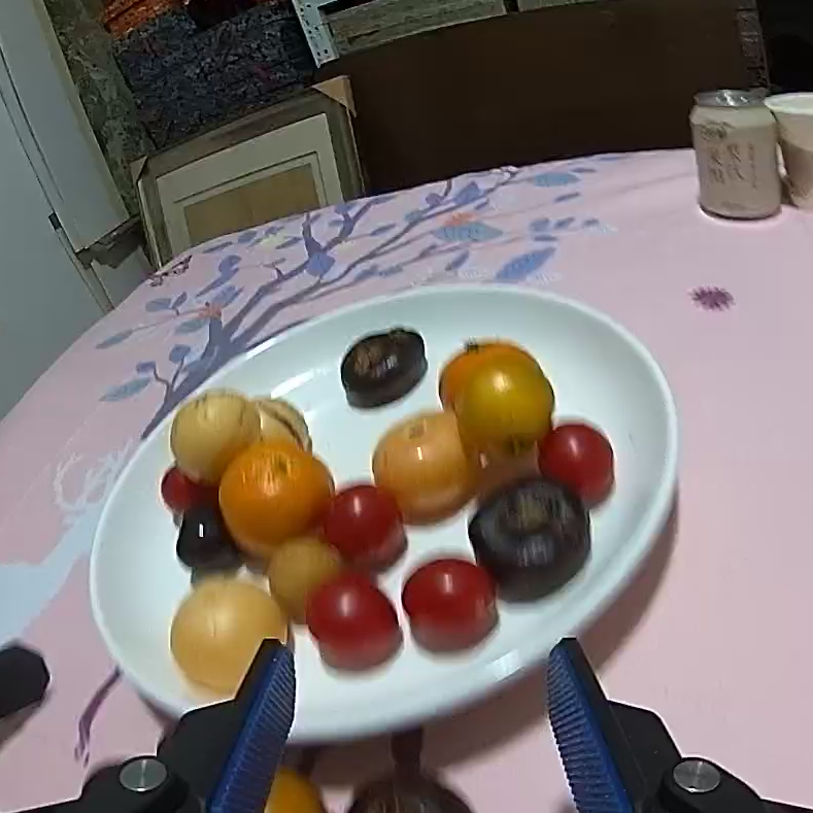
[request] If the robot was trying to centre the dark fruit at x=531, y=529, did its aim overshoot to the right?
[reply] no
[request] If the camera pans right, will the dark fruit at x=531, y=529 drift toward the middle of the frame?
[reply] yes
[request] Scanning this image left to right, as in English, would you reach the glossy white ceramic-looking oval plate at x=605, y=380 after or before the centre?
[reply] after
